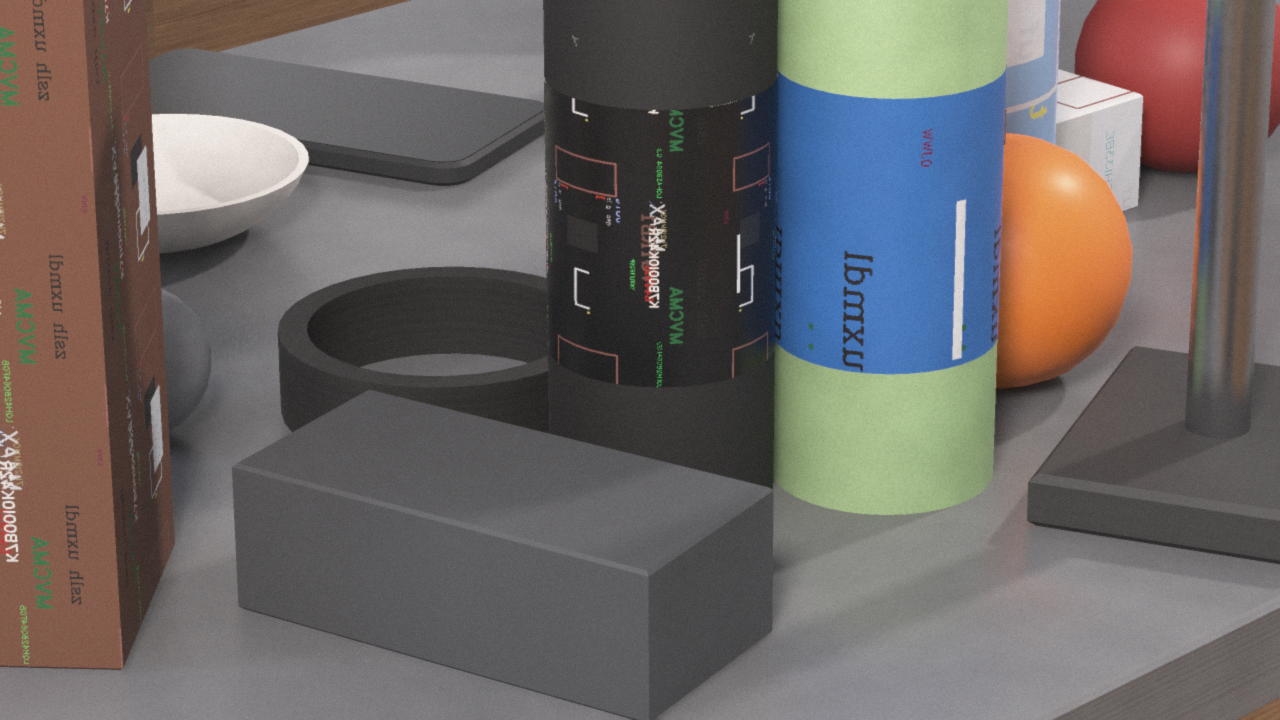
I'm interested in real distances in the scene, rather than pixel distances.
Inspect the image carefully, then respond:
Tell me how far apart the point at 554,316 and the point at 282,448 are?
88mm

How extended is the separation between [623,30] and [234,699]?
0.191 metres

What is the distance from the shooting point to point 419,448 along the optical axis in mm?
962

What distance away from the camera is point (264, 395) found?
43.22 inches

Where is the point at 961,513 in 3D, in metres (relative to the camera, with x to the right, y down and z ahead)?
(0.085, 0.040, 1.020)

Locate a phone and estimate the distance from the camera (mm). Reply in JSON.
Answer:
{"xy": [352, 114], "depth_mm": 1305}

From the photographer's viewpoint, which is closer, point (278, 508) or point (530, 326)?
point (278, 508)

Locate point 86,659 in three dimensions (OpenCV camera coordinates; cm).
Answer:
(-13.4, 7.2, 93.6)

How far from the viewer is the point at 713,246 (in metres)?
0.986

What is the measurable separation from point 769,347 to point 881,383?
31mm

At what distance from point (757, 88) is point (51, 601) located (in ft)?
0.717

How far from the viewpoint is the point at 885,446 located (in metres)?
1.012

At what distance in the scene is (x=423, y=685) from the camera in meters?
0.929

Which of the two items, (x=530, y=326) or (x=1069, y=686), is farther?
(x=530, y=326)

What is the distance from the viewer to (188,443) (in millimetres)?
1066

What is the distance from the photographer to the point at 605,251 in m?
0.987

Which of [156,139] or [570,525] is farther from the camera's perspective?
[156,139]

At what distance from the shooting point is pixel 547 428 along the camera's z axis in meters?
1.056
